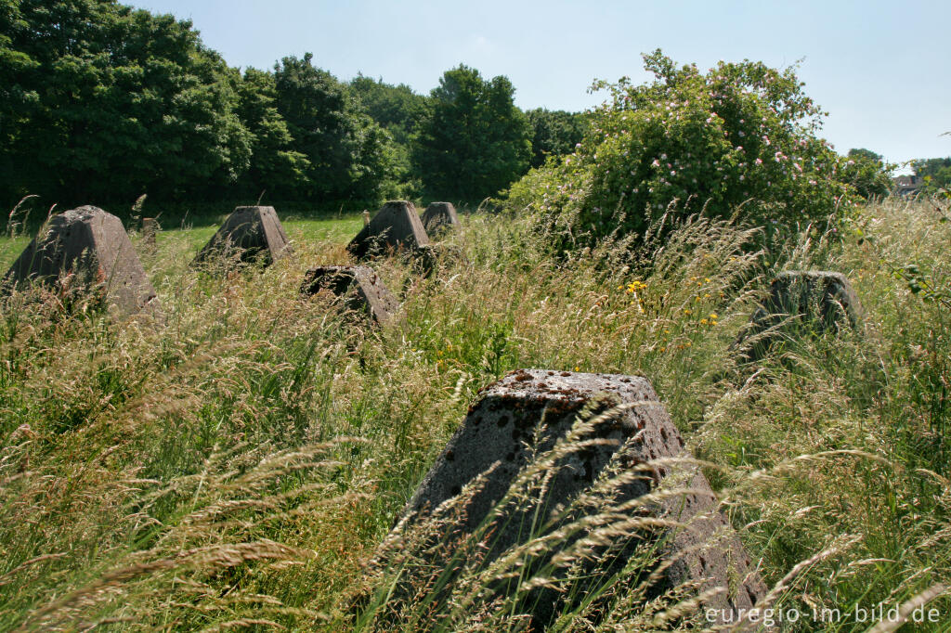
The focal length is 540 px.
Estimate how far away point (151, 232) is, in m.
6.951
